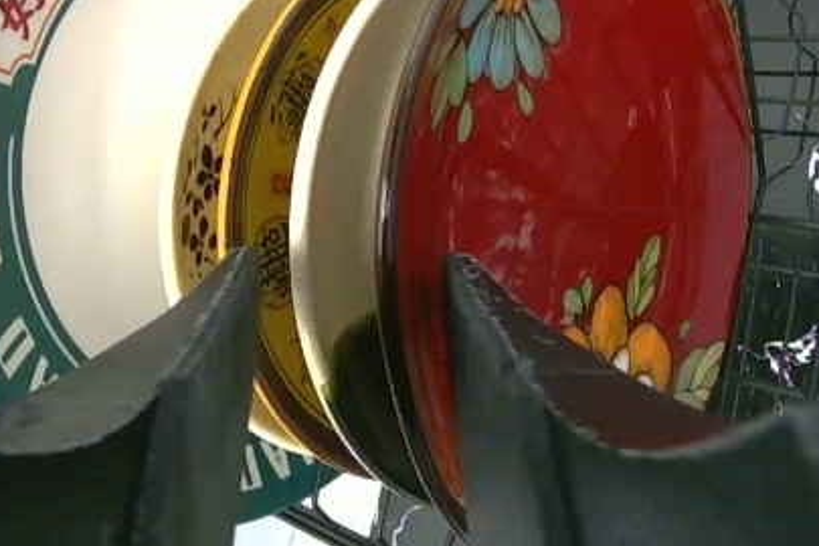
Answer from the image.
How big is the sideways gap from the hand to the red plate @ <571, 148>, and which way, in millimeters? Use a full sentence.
I need to move sideways to line up with the red plate @ <571, 148>, and the move is 49 mm to the right.
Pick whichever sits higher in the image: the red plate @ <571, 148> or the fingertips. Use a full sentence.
In the image, the red plate @ <571, 148> appears higher than the fingertips.
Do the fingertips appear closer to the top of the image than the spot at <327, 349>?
Yes.
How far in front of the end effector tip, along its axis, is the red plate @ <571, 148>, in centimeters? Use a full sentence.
The forward distance from the fingertips along the gripper's pointing direction to the red plate @ <571, 148> is 4.2 cm.
